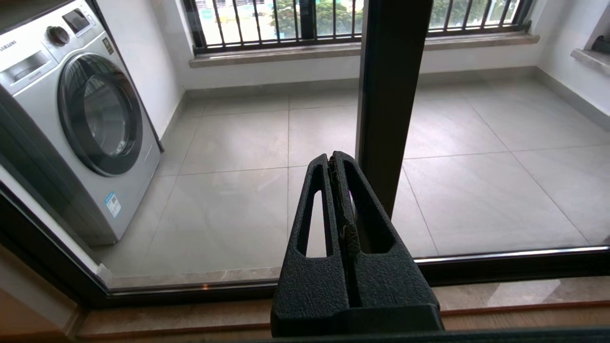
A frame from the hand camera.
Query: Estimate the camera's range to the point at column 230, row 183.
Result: Roughly 173.5 cm
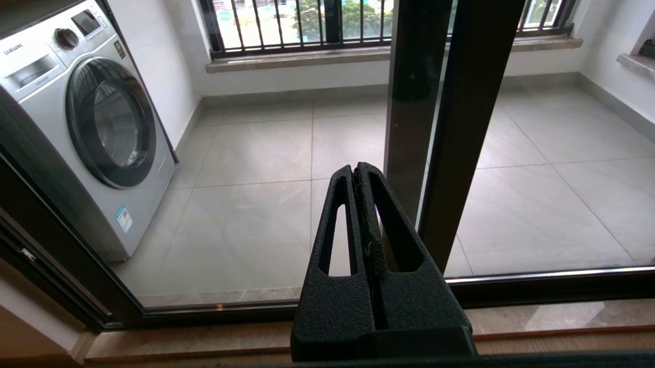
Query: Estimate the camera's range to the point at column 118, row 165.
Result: Roughly 131.3 cm
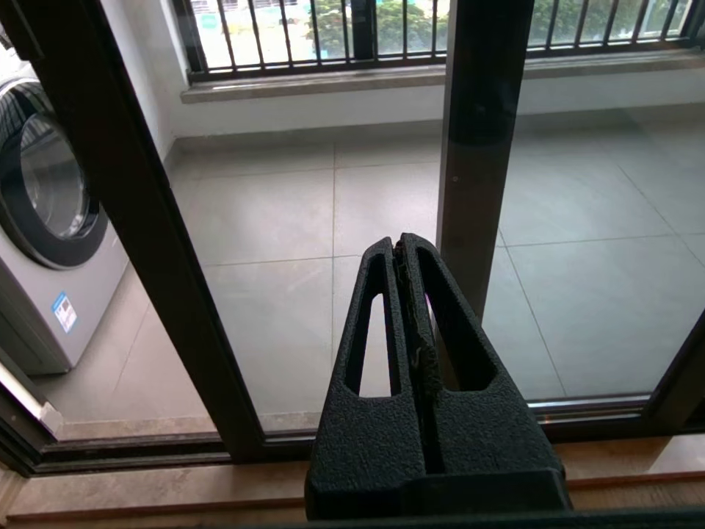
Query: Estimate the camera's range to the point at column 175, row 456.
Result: Roughly 119.5 cm
